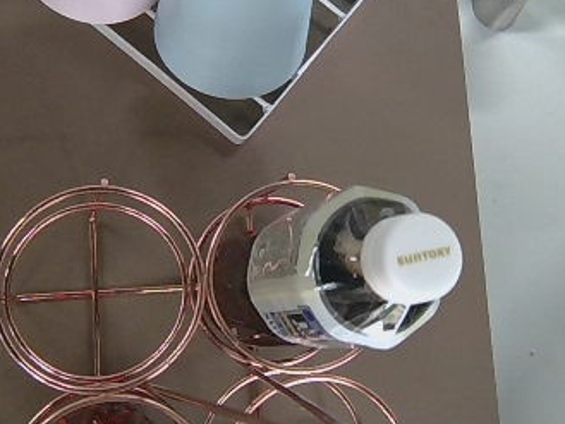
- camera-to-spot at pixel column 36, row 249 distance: 0.44 m
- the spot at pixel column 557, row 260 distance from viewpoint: 0.63 m
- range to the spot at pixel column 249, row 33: 0.34 m
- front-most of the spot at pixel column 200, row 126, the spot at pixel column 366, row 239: the spot at pixel column 366, row 239
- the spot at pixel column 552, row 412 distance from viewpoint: 0.61 m
